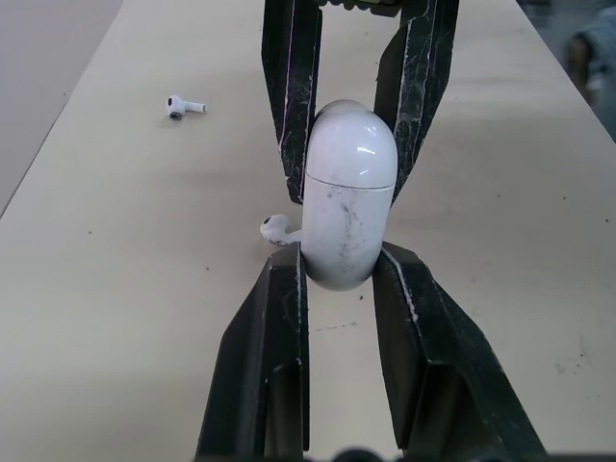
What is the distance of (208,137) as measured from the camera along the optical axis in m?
0.257

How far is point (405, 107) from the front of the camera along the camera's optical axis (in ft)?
0.326

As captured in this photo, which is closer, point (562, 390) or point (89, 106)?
point (562, 390)

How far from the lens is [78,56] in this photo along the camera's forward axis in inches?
13.43

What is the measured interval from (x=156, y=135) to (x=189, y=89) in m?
0.053

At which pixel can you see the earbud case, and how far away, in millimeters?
[348, 206], 78 millimeters

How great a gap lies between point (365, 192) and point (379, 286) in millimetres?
22

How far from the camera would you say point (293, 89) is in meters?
0.098

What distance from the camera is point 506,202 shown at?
206mm

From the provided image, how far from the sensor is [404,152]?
0.101 metres

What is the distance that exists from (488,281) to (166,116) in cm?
23.8

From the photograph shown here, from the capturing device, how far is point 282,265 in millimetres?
80

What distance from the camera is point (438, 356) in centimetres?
6.1

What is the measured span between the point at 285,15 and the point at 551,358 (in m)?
0.167

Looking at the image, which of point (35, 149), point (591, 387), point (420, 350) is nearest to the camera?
point (420, 350)

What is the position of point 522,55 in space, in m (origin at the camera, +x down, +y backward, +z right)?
(-0.135, -0.286, 0.163)

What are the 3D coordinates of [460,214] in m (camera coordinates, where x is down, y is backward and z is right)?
(-0.010, -0.204, 0.082)

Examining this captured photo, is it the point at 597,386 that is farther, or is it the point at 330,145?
the point at 597,386
